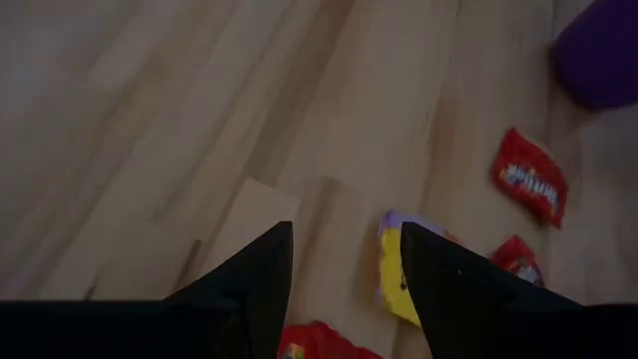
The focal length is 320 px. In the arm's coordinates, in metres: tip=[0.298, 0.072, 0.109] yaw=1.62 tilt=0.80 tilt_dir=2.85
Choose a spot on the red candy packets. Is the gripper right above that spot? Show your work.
Red candy packets: at (530, 178)
Going straight down, the gripper lands at: (281, 275)
Offset right in the picture ≈ 0.230 m
Offset up in the picture ≈ 0.094 m
Picture right, in the arm's axes = (cos(yaw), sin(yaw)) = (cos(1.62), sin(1.62)) = (-0.049, 0.999)
Picture up, in the arm's axes = (-sin(yaw), cos(yaw)) = (-0.999, -0.049)
Move = offset right · picture right + offset up · picture up = 0.230 · (-0.049, 0.999) + 0.094 · (-0.999, -0.049) = (-0.105, 0.225) m
Goal = tip + move = (0.298, 0.072) + (-0.105, 0.225) = (0.193, 0.297) m
Length of the move = √((-0.105)² + 0.225²) = 0.248 m
Lined up (within 0.02 m)? 0.248 ≥ 0.02, so no
